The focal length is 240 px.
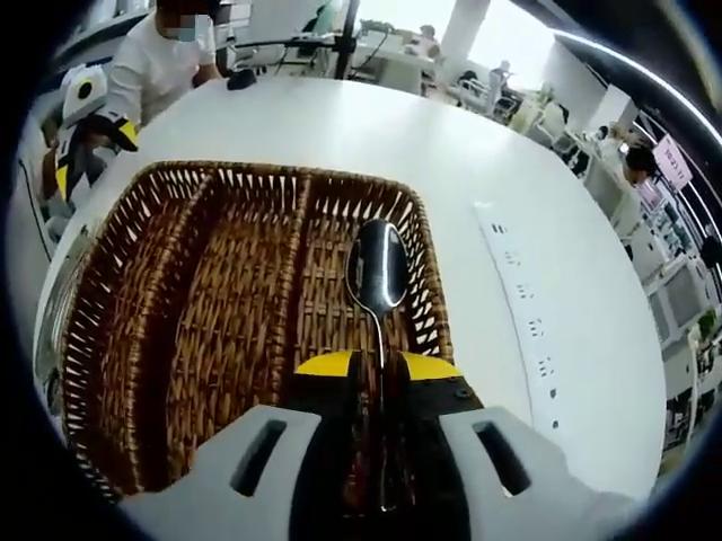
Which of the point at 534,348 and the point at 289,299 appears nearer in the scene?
the point at 289,299

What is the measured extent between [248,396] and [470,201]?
0.307 metres

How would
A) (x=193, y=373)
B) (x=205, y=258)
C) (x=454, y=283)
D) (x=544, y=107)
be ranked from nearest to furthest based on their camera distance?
(x=193, y=373), (x=205, y=258), (x=454, y=283), (x=544, y=107)

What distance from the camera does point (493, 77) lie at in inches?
87.50

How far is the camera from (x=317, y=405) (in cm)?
6.5

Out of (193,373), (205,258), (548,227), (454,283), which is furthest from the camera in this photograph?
(548,227)

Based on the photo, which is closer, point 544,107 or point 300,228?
point 300,228

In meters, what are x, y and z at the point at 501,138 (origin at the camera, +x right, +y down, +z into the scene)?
(0.338, -0.296, 0.503)

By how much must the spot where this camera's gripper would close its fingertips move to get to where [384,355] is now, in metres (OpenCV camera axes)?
(-0.003, 0.012, 0.018)

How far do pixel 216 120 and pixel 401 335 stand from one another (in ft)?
1.374

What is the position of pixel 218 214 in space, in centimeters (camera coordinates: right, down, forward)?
(-13.4, -3.3, 17.9)

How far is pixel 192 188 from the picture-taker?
0.172 metres

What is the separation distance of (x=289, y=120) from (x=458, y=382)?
38.8 centimetres

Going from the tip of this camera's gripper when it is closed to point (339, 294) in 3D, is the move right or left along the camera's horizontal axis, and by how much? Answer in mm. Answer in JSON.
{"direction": "left", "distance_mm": 34}

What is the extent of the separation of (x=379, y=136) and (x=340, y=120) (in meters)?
0.076

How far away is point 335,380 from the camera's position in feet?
0.270

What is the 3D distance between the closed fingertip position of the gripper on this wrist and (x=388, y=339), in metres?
0.026

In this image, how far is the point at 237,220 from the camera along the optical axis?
7.28 inches

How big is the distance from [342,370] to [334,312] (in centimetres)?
6.8

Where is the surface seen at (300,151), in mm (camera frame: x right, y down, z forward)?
(-87, -126, 271)

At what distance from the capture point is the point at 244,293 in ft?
0.493

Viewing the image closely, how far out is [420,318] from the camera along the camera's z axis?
150 mm

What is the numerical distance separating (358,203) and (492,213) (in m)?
0.189

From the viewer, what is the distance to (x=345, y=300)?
0.540ft

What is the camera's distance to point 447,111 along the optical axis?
510 millimetres

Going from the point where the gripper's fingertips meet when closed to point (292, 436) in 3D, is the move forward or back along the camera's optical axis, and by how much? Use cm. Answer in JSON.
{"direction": "back", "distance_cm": 7.9}

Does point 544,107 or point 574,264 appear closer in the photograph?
point 574,264
